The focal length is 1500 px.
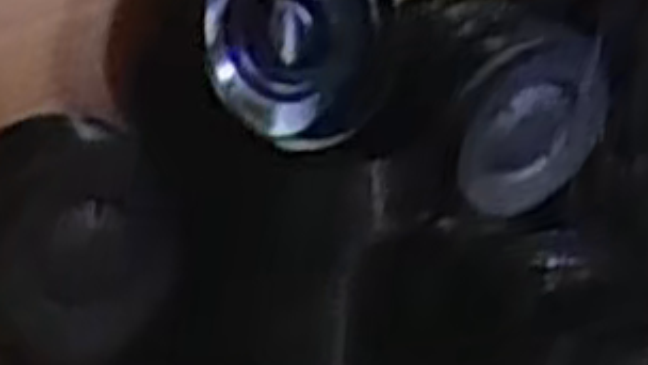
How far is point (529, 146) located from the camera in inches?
36.27

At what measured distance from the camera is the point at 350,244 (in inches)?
33.81

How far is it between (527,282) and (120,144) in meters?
0.27

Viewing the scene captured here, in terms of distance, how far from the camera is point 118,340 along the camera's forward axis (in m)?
0.85

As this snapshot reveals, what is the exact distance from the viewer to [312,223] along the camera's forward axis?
2.815ft

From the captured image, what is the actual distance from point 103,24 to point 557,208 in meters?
0.30

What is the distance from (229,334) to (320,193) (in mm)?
97

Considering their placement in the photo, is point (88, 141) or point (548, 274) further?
point (548, 274)

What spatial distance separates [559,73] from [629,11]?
0.190 feet

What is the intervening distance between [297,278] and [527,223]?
0.546ft

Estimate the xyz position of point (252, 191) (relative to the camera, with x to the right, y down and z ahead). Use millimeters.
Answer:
(-40, 5, 851)

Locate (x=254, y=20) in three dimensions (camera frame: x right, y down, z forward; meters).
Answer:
(-0.039, -0.092, 0.855)

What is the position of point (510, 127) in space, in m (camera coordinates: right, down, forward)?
(0.110, -0.033, 0.902)

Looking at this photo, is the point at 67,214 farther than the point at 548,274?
No

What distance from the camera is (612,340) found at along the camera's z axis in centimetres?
83.1

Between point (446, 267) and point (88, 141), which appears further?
point (446, 267)

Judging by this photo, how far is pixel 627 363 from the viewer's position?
834 mm

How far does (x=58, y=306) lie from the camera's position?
2.727 ft

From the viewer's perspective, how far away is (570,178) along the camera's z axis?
949mm

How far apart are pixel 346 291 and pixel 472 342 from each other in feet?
0.28

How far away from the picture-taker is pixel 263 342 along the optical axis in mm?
864
